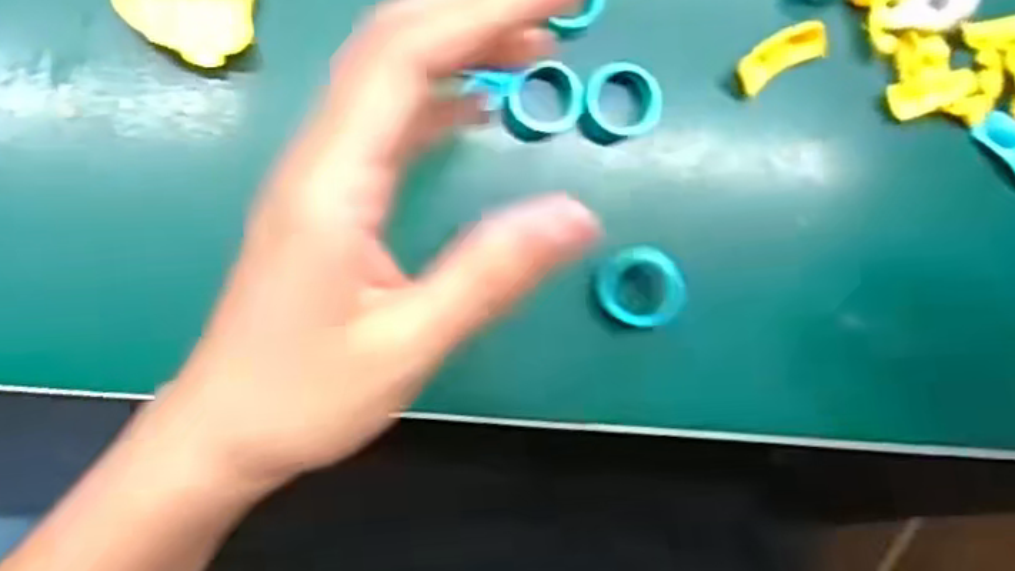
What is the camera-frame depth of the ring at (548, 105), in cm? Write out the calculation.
Edge pixels: (545, 60), (545, 140)
Actual span across the view ≈ 2.8 cm
Span in the image = 140 - 60 = 80 px
Focal length ≈ 910 px
Distance = focal length · actual span / span in the image = 910 · 2.8 / 80 = 31.9 cm
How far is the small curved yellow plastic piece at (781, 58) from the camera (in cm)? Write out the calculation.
Edge pixels: (735, 82), (826, 29)
Actual span across the view ≈ 3.8 cm
Span in the image = √((826 - 735)² + (82 - 29)²) = 105 px
Distance = focal length · actual span / span in the image = 910 · 3.8 / 105 = 32.9 cm
